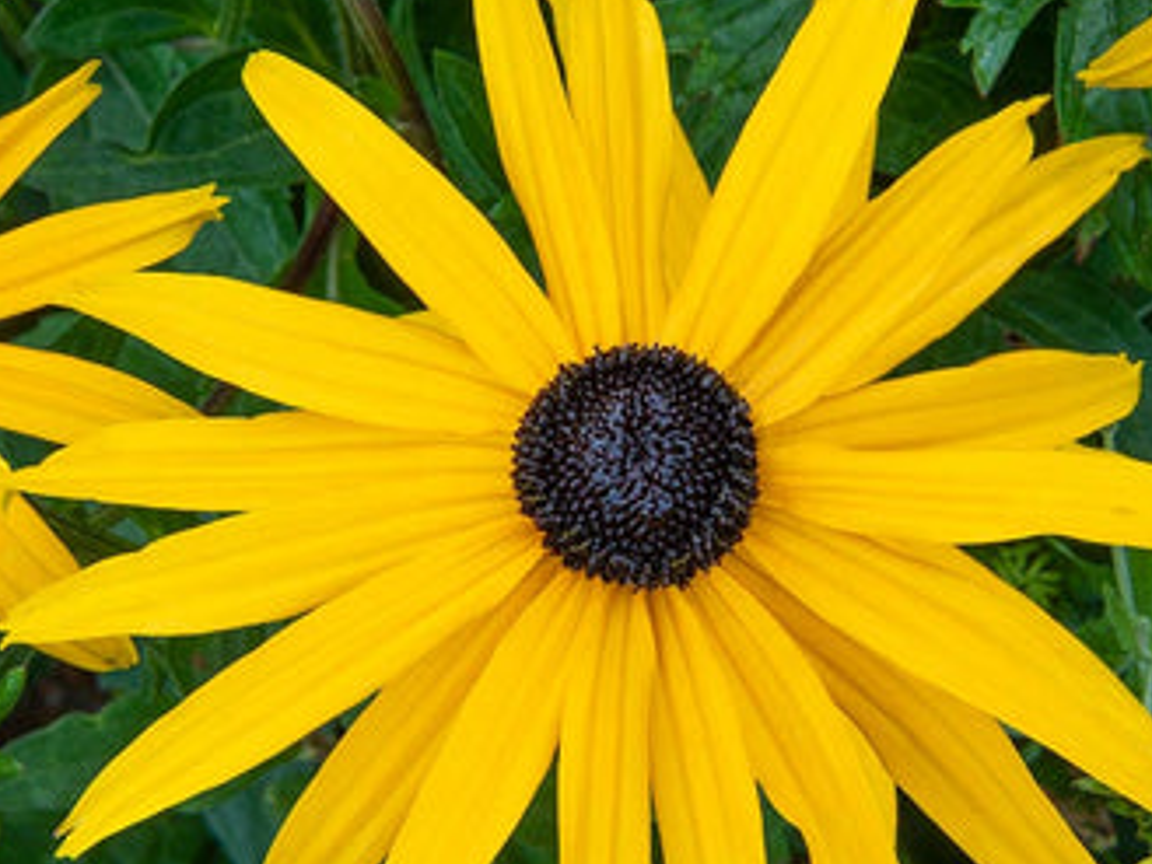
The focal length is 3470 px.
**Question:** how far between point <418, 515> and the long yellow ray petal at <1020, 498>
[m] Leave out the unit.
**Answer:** 0.038

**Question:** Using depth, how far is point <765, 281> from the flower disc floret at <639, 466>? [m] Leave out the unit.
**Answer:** 0.014

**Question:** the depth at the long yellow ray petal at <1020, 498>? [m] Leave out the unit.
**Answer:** 0.206

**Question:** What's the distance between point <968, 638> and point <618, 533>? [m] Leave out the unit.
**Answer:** 0.022

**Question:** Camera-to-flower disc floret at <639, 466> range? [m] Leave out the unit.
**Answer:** 0.211

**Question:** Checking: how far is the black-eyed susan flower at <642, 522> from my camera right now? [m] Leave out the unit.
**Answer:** 0.212

